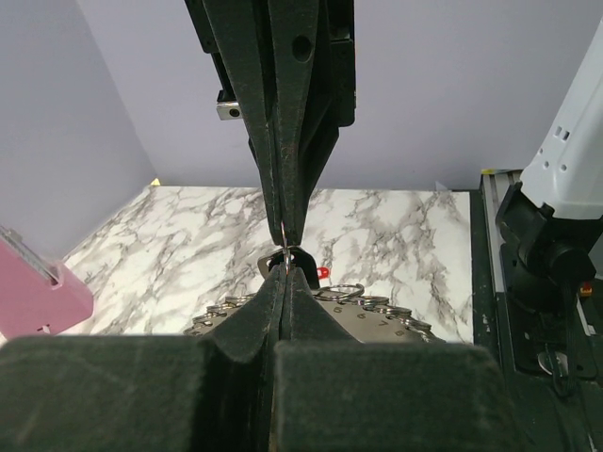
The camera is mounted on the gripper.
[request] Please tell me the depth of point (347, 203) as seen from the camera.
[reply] approximately 26.7 inches
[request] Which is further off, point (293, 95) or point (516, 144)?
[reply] point (516, 144)
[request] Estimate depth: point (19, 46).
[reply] approximately 23.7 inches
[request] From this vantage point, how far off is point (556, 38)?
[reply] approximately 20.7 inches
